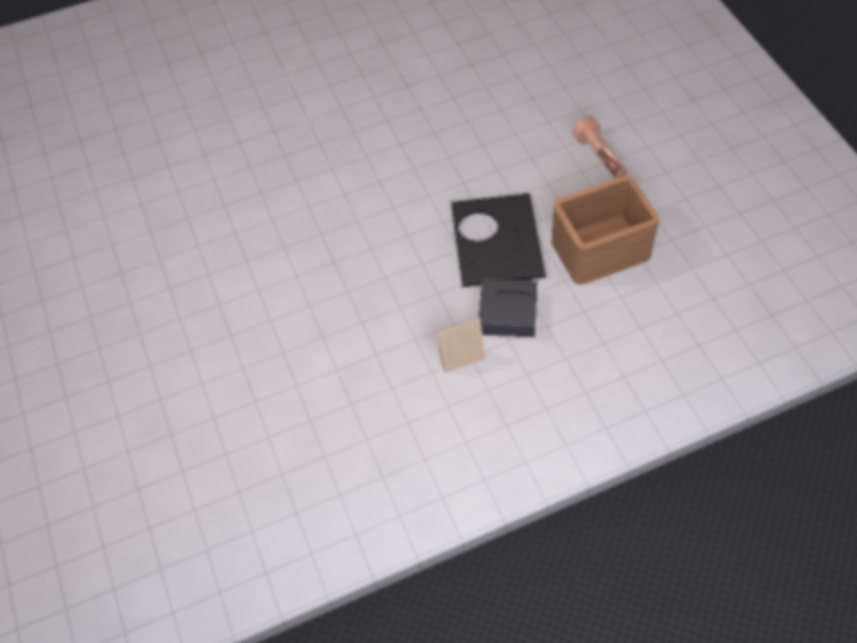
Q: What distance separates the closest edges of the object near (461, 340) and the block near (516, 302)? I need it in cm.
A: ~2.1cm
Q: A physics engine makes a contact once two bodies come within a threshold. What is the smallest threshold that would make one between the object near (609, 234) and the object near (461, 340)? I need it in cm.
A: ~15.3cm
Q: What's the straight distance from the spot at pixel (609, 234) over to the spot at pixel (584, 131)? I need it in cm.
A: ~16.8cm
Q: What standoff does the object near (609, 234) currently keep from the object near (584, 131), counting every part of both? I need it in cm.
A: ~4.7cm
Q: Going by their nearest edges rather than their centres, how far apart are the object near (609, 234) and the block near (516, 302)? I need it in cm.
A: ~4.8cm
